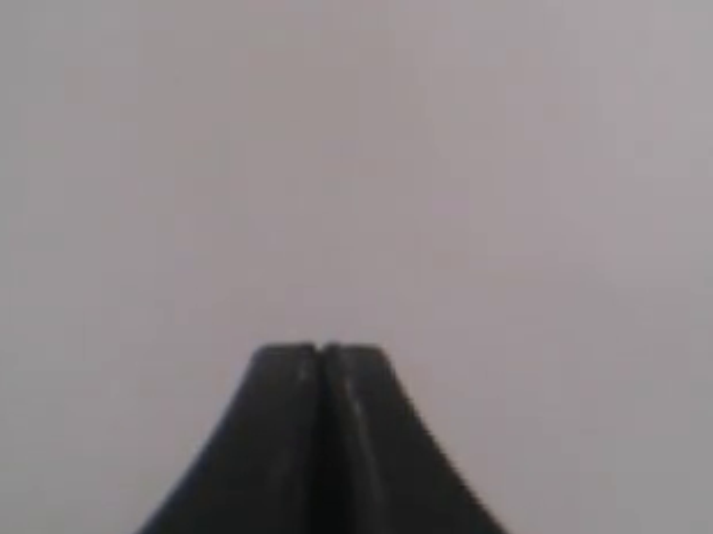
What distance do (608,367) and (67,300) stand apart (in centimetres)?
26.4

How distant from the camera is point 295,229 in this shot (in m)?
0.553

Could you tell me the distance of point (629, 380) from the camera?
1.862 feet

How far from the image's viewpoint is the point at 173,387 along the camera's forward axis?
1.815 ft

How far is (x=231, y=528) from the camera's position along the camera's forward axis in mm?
83

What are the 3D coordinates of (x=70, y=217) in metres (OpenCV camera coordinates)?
(-0.138, -0.024, 0.545)

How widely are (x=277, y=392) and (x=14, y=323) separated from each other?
467mm

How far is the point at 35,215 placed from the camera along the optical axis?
1.784 feet

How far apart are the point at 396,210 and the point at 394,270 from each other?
2.9 centimetres

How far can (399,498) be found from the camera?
8.9cm

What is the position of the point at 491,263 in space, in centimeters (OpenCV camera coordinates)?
(6.6, -0.2, 56.0)

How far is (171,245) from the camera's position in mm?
549

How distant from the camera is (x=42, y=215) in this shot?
544 mm

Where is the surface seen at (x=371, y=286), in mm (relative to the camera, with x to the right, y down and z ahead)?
(7, 9, 556)

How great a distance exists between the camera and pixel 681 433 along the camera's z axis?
0.571 meters
